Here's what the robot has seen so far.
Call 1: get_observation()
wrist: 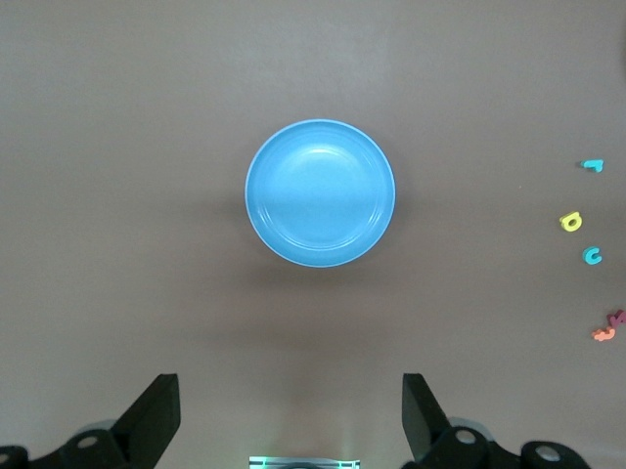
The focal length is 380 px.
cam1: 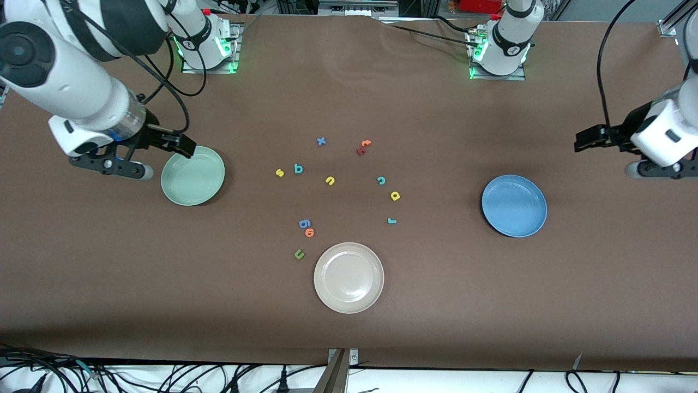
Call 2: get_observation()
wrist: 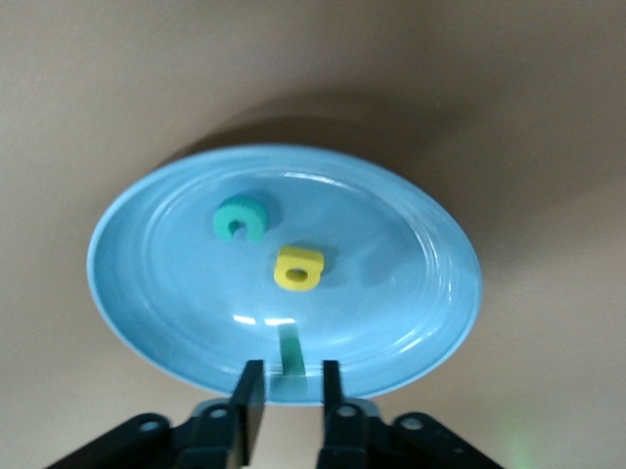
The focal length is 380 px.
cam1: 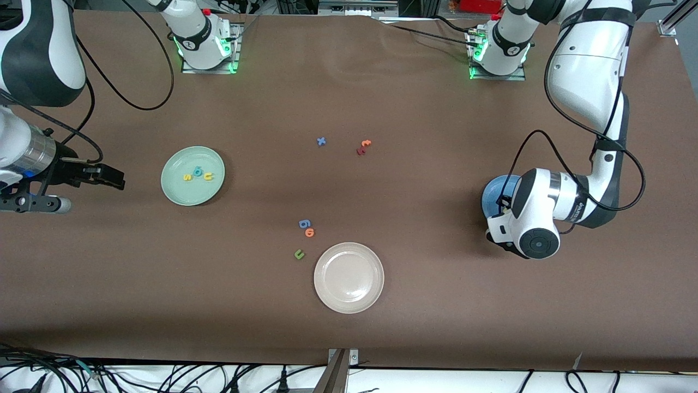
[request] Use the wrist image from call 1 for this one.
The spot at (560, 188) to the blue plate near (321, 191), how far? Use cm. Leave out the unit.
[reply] 33.1
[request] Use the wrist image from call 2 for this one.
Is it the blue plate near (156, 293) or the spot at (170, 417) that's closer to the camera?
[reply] blue plate near (156, 293)
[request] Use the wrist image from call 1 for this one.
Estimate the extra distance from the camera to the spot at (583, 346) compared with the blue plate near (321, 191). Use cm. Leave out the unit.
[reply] 7.7
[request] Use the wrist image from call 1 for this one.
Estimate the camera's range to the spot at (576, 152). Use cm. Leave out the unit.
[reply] 50.6
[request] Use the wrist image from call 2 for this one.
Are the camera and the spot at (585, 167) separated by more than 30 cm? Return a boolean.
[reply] False
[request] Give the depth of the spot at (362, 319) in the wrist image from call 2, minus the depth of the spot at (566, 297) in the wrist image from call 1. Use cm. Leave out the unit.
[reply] -33.9
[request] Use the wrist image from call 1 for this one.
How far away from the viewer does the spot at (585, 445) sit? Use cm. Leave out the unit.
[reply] 64.6
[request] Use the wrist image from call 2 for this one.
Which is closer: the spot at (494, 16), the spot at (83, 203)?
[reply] spot at (494, 16)
